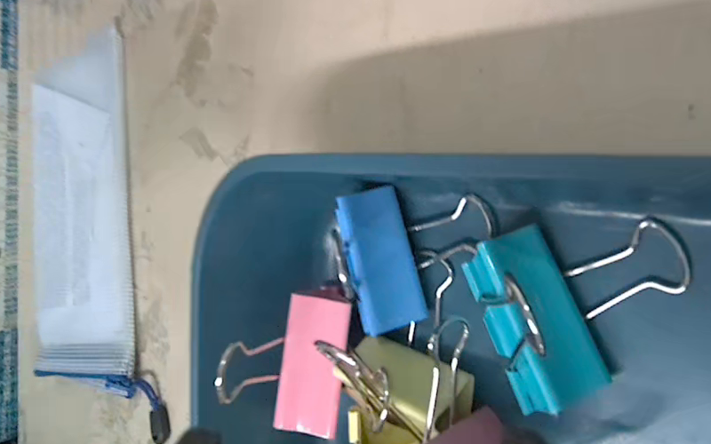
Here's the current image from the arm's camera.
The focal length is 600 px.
<question>Estimate how far from the lens pixel [311, 381] is. Use inches. Just the number.</question>
<answer>10.0</answer>
<question>What's the depth to pixel [4, 326] in inches? Just the number.</question>
<answer>25.7</answer>
<question>Are the camera and pixel [147, 280] separated by more than 10 in?</question>
<answer>Yes.</answer>
<question>Give the depth of pixel [384, 202] relative to the camera. Use inches. Just the number.</question>
<answer>9.6</answer>
<question>Pixel [308, 362] and pixel [43, 167]: how much farther off is the second one in inches? Just the number.</question>
<answer>10.1</answer>
<question>What's the depth of pixel [38, 400] in this frame in inches? Just the number.</question>
<answer>22.2</answer>
<question>Compute the norm of the vector from pixel [384, 202] to pixel [311, 381]. Use inches. Just the number.</question>
<answer>2.9</answer>
